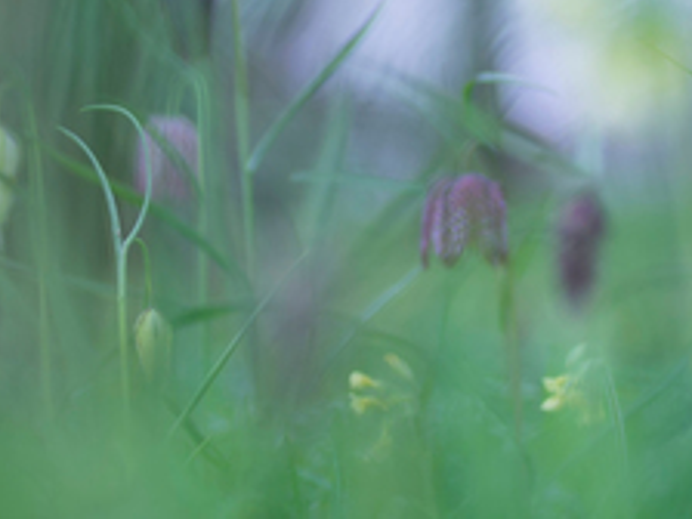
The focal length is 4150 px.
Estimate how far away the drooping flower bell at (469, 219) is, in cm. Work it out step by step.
Endpoints: (452, 177), (452, 266)
Actual size ≈ 2.4 cm
Size in pixels = 266 - 177 = 89 px
Depth = focal length * actual size / size in pixels = 4150 * 2.4 / 89 = 111.9 cm
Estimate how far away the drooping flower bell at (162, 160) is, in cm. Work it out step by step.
Endpoints: (165, 114), (165, 203)
Actual size ≈ 2.6 cm
Size in pixels = 203 - 114 = 89 px
Depth = focal length * actual size / size in pixels = 4150 * 2.6 / 89 = 121.2 cm
